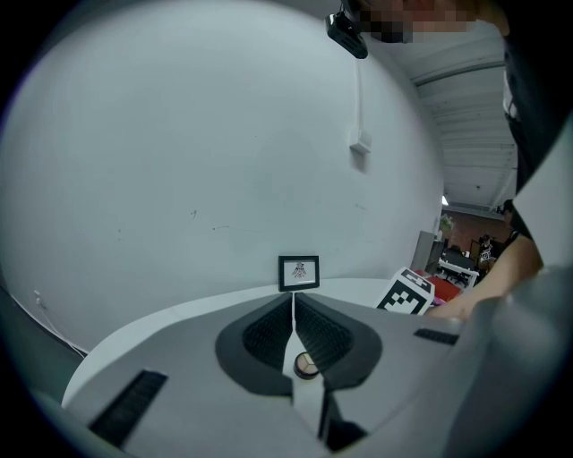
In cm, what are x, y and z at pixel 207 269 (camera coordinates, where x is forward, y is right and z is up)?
(35.0, -23.6, -12.2)

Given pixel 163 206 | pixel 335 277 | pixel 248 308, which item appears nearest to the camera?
pixel 248 308

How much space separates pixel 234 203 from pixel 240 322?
0.336m

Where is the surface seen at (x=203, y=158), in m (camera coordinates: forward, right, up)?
(0.297, -0.221, 0.180)

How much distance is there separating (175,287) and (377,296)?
68.5 centimetres

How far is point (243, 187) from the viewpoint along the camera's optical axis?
1.154 ft

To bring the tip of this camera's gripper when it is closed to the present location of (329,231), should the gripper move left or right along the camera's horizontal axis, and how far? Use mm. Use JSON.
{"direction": "right", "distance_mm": 142}

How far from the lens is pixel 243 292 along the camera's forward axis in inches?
14.39

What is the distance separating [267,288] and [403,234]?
3.047 feet

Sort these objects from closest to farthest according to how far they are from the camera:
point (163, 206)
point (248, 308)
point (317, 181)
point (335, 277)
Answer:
1. point (248, 308)
2. point (163, 206)
3. point (317, 181)
4. point (335, 277)

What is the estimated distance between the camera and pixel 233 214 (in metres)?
0.355

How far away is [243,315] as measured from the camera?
6.8 centimetres

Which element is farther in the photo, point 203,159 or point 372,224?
point 372,224

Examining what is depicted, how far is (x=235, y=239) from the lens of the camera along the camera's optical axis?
370mm

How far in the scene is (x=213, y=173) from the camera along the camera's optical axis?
0.315m

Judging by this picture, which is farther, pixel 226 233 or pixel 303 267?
pixel 303 267

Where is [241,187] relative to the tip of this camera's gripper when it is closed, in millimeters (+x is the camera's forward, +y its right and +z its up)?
(240, -137, 164)

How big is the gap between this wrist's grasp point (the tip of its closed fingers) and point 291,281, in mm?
337

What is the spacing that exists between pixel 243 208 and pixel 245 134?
21.0 centimetres

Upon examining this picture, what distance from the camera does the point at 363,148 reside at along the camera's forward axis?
441mm

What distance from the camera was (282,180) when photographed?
0.389m

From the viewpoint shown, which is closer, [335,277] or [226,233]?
[226,233]

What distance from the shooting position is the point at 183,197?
29.5 cm

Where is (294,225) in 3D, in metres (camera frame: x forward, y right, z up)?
(0.432, 0.018, 0.007)

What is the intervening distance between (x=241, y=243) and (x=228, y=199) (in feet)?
0.430

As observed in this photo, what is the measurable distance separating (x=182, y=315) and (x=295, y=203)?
427 millimetres

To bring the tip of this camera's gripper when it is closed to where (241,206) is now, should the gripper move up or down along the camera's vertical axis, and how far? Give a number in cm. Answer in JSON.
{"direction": "up", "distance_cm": 11.3}
